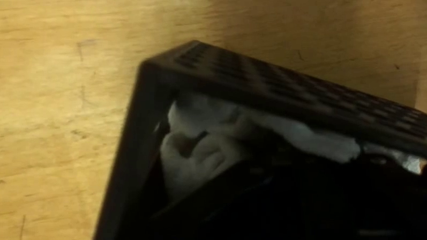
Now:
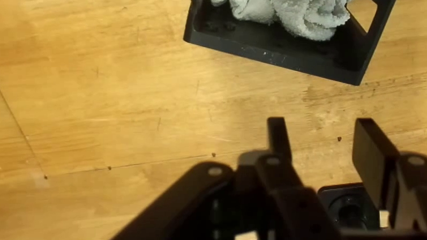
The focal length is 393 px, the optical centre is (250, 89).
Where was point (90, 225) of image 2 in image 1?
out of view
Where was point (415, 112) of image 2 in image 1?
out of view
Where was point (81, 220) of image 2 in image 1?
out of view
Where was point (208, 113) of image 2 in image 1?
out of view
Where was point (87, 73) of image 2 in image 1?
out of view
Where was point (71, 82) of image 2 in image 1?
out of view
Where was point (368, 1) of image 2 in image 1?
out of view
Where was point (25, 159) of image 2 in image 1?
out of view
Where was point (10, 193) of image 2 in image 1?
out of view
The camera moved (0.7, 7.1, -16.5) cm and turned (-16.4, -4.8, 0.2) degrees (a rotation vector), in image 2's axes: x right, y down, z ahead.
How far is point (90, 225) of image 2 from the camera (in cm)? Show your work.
In image 1: out of view, so can't triangulate
Depth ~ 54.2 cm
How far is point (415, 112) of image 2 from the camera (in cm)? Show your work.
In image 1: out of view, so can't triangulate
Depth ~ 45.3 cm
